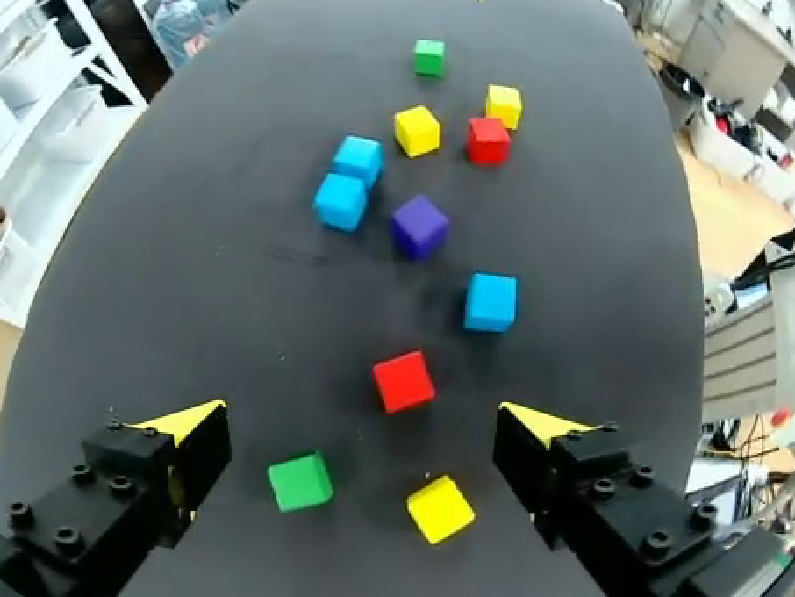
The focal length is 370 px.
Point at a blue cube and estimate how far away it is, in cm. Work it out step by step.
Position in the image: (490, 308)
Edge pixels: (488, 330), (494, 274)
Span in the image = √((494 - 488)² + (330 - 274)²) = 56 px
True span ≈ 3.7 cm
Depth = focal length × true span / span in the image = 370 × 3.7 / 56 = 24.4 cm
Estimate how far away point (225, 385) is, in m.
0.257
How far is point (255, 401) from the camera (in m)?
0.250
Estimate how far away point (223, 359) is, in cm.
26.5
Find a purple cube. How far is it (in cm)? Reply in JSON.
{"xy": [420, 225], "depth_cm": 25.9}
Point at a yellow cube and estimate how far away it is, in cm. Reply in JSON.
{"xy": [439, 510], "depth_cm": 18.2}
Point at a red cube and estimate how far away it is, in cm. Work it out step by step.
Position in the image: (404, 380)
Edge pixels: (380, 390), (428, 374)
Span in the image = √((428 - 380)² + (390 - 374)²) = 51 px
True span ≈ 3.1 cm
Depth = focal length × true span / span in the image = 370 × 3.1 / 51 = 22.5 cm
